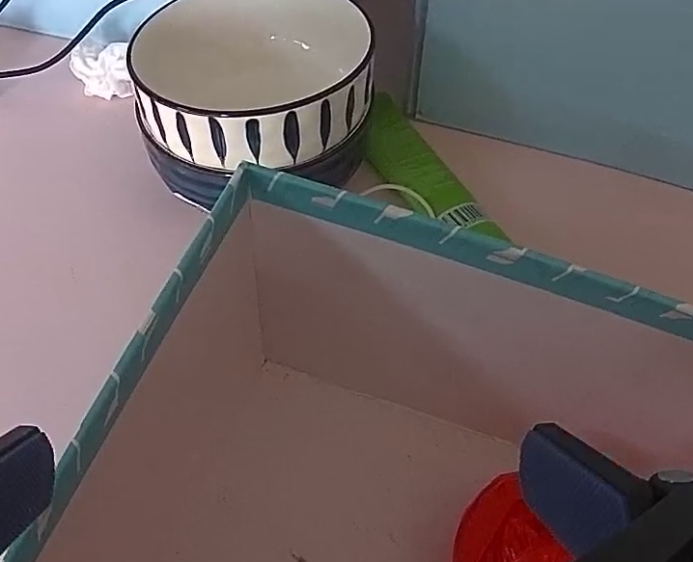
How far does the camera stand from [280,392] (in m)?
0.277

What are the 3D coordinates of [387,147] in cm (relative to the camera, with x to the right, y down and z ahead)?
(2.0, -6.4, 34.3)

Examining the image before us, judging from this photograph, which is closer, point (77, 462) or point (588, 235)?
point (77, 462)

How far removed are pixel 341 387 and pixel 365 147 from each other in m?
0.109

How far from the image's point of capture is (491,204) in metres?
0.339

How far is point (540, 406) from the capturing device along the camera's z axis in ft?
0.787

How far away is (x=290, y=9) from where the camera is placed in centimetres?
31.8

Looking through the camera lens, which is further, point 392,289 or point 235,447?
point 235,447

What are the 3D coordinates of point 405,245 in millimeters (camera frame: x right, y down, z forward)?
(17, -10, 201)

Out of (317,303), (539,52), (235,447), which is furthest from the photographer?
(539,52)

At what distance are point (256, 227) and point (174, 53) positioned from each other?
0.431 feet

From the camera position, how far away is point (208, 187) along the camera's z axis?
0.960ft

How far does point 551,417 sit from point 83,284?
20.3 cm

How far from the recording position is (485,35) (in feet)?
1.023

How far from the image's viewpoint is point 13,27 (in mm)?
417

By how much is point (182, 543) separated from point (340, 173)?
0.165 m

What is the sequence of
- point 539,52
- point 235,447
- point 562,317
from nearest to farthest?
point 562,317 → point 235,447 → point 539,52

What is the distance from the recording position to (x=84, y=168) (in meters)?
0.344

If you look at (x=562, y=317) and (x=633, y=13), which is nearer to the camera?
(x=562, y=317)

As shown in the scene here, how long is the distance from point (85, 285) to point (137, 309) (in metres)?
0.028

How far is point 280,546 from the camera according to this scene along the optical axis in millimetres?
243

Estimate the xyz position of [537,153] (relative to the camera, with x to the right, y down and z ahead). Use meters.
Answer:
(0.099, -0.065, 0.360)

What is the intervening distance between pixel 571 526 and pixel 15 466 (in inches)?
3.80
